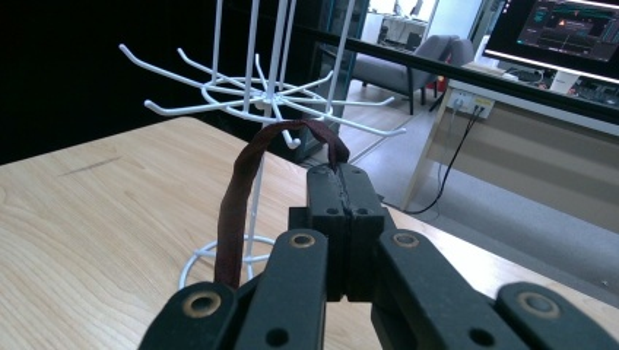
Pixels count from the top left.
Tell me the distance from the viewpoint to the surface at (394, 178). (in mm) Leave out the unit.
2101
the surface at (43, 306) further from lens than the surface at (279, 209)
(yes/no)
No.
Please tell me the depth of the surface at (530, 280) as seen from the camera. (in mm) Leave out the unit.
419
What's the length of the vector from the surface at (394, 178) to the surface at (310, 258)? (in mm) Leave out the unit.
2112
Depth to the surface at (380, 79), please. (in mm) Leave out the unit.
3078
